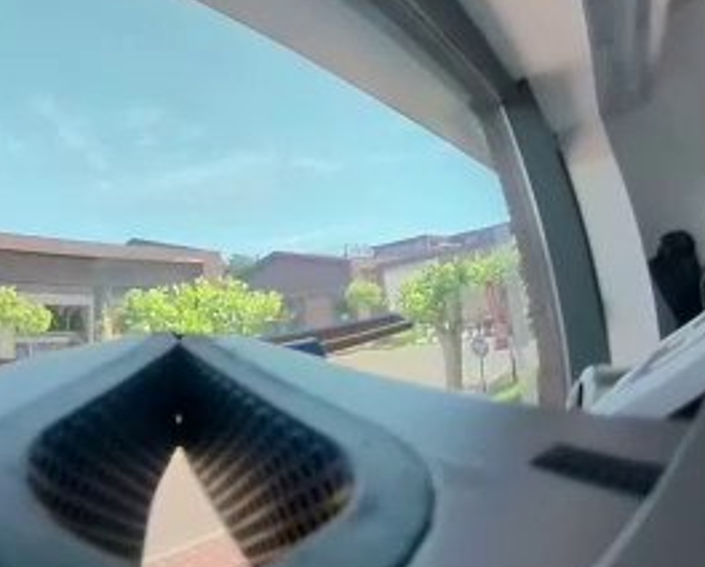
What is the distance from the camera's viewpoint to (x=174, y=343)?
0.102 meters

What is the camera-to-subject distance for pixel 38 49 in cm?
28.6

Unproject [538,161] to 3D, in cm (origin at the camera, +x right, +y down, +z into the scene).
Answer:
(65.4, -37.0, 142.0)

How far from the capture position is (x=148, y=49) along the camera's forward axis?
405mm

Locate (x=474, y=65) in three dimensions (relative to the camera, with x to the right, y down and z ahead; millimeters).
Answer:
(391, -589, 1122)

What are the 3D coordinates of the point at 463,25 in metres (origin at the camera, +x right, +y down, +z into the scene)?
(0.336, -0.627, 0.966)

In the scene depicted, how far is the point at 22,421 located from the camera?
59 mm

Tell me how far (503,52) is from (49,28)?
1.284 meters

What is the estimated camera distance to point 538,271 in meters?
1.490

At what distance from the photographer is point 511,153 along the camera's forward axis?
1.464m

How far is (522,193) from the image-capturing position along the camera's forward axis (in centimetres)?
147.3

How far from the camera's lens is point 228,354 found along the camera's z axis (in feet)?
0.338

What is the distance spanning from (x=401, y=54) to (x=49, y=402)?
3.714ft

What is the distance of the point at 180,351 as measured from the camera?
0.103 m
